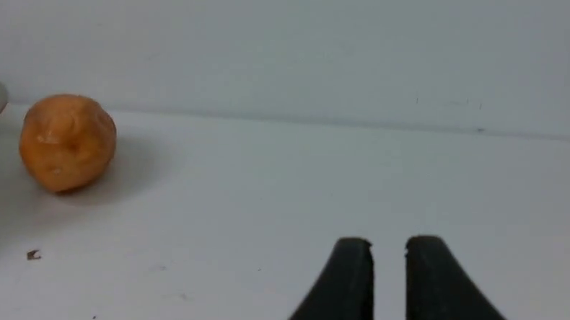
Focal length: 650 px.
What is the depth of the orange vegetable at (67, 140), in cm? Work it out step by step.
Actual size ≈ 6.7 cm
Edges: (67, 94), (67, 191)
Size in the image = 191 - 94 = 97 px
Depth = focal length * actual size / size in the image = 650 * 6.7 / 97 = 44.9 cm
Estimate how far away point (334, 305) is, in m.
0.090
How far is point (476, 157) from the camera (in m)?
0.585
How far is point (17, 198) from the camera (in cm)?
45.2
